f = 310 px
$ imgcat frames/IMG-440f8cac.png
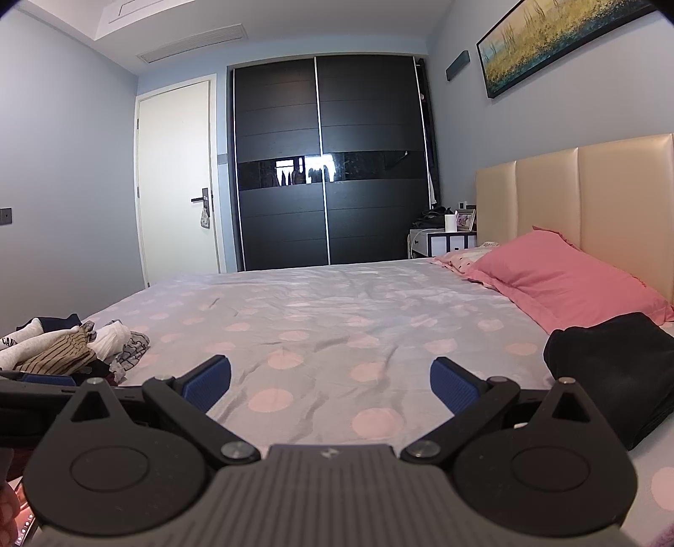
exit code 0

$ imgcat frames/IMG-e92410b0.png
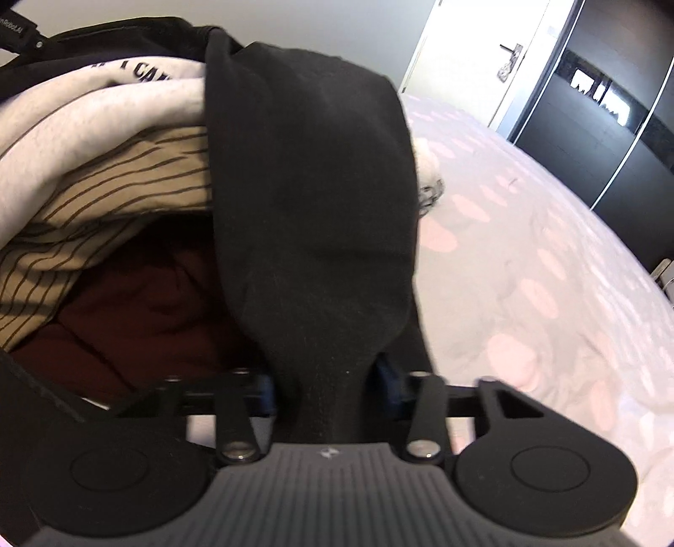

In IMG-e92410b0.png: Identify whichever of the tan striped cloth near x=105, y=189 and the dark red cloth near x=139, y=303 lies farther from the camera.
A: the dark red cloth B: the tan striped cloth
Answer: A
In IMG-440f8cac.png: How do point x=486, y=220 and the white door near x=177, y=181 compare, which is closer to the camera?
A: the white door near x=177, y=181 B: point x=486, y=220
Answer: B
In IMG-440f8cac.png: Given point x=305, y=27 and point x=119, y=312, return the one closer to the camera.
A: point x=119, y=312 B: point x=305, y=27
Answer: A
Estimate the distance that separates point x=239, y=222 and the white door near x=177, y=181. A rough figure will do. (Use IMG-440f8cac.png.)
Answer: 2 ft.
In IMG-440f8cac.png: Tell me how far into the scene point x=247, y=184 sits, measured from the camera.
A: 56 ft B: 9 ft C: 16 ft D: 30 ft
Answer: B
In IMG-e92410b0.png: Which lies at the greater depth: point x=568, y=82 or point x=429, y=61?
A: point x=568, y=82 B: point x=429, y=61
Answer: B
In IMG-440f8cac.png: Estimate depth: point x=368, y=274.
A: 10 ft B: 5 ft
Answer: B
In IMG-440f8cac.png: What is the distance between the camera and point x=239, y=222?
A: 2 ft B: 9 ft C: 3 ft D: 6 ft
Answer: B
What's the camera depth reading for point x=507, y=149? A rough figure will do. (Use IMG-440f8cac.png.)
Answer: 5 ft.
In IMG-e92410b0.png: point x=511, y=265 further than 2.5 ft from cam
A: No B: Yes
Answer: A
